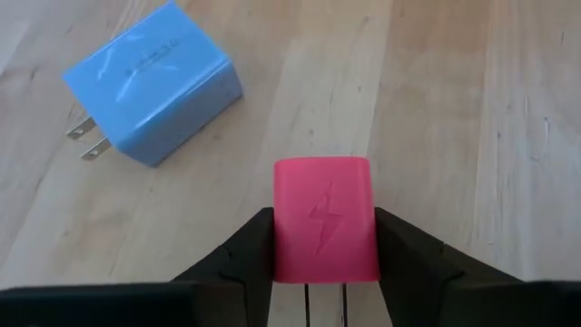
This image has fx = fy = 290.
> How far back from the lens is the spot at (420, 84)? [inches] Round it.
Approx. 5in
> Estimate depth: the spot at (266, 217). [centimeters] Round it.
Approx. 10cm
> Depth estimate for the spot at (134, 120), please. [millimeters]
Approx. 109mm
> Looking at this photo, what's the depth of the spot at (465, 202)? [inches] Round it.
Approx. 5in
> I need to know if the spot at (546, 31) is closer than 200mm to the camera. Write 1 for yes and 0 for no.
1
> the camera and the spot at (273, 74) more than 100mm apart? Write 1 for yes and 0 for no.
1
